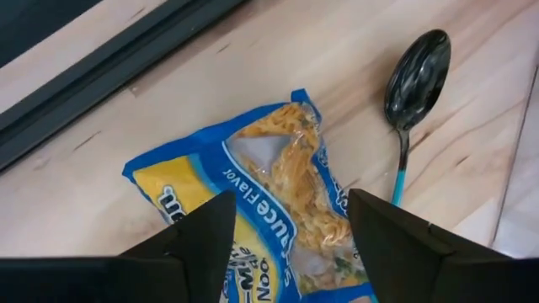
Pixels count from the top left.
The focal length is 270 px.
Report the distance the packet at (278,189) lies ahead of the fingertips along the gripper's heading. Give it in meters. 0.025 meters more.
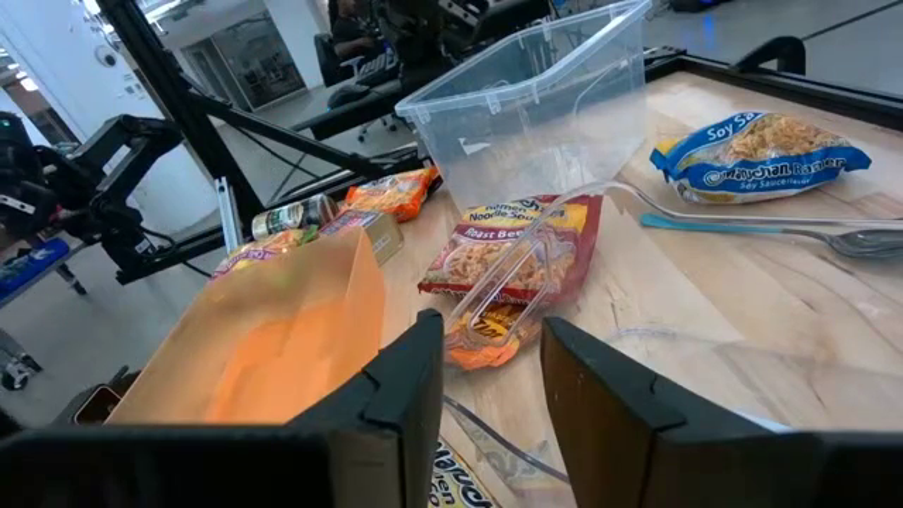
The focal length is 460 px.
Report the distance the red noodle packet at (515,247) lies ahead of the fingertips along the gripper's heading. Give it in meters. 0.252 meters more.
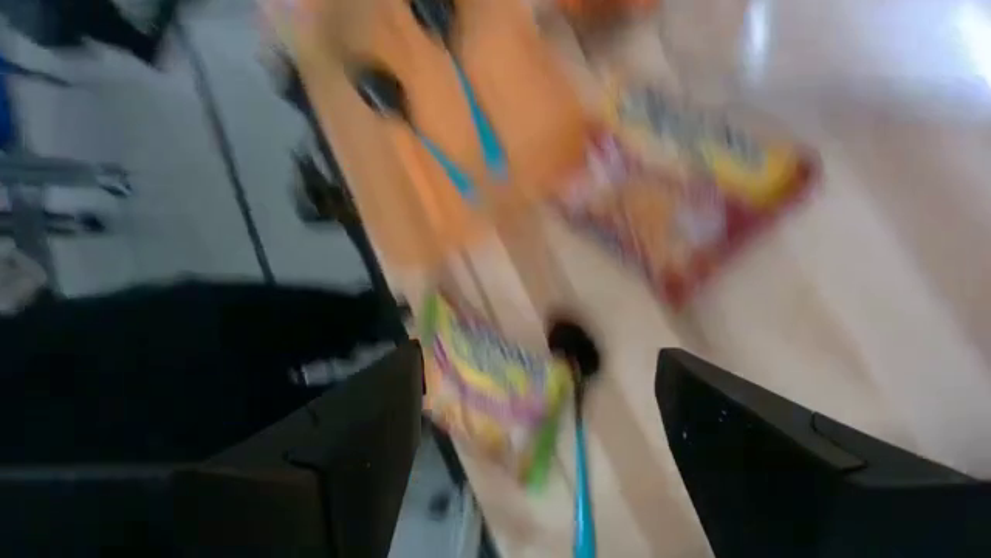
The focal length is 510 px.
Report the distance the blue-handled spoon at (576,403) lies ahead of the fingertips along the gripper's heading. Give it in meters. 0.232 meters more.
